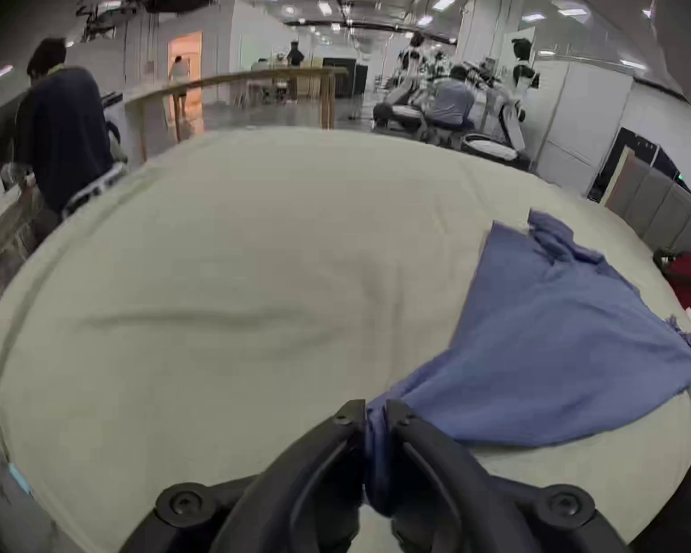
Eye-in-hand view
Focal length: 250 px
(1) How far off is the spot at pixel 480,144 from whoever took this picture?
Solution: About 202.1 centimetres.
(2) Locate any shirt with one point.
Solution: 546,357
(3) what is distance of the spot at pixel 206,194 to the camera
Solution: About 41.1 centimetres.
